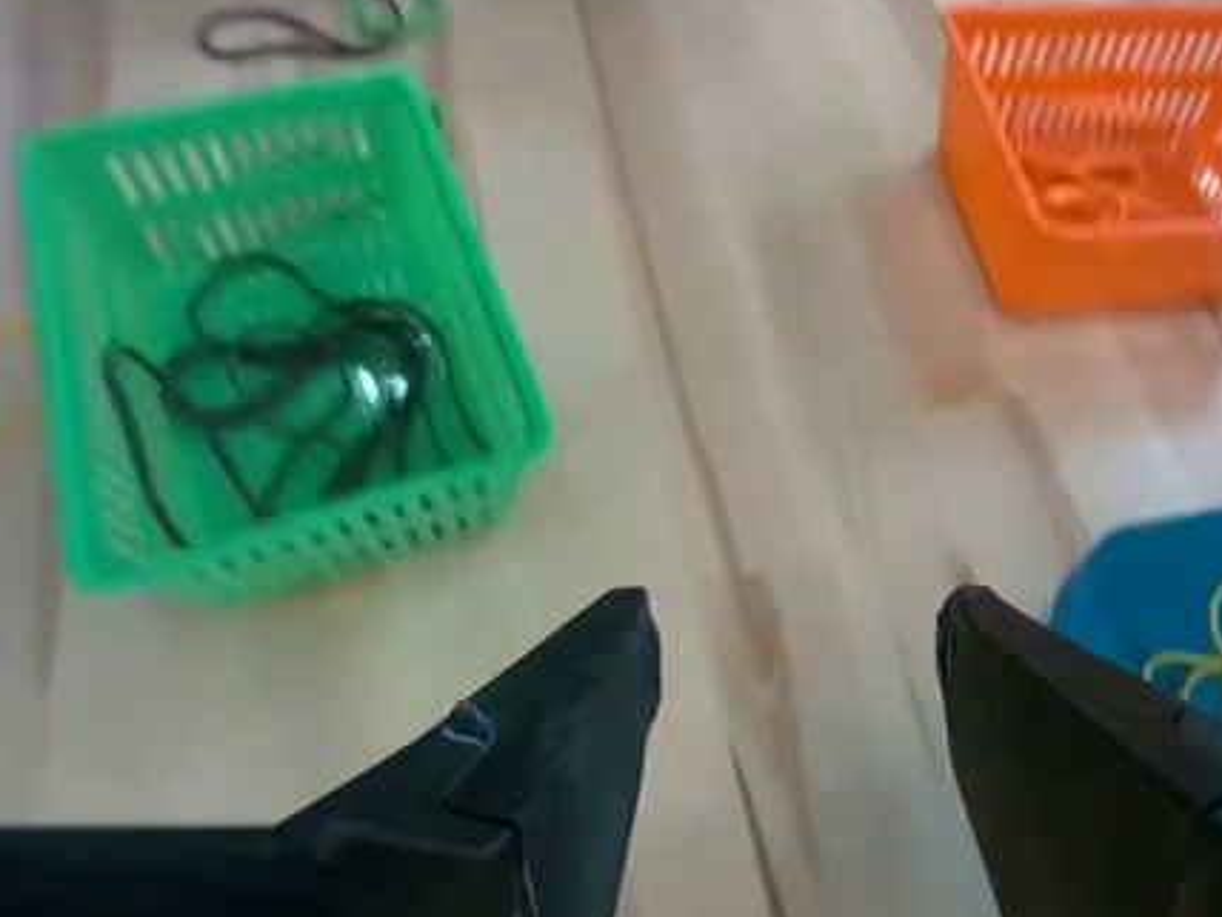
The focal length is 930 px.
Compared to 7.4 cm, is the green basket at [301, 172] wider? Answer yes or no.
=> Yes.
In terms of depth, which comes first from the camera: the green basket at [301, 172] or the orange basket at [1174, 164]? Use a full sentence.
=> Measured from the camera, the closer of the green basket at [301, 172] and the orange basket at [1174, 164] is the green basket.
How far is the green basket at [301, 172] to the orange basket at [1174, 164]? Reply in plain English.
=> Straight-line distance, the green basket at [301, 172] to the orange basket at [1174, 164]: 344 mm.
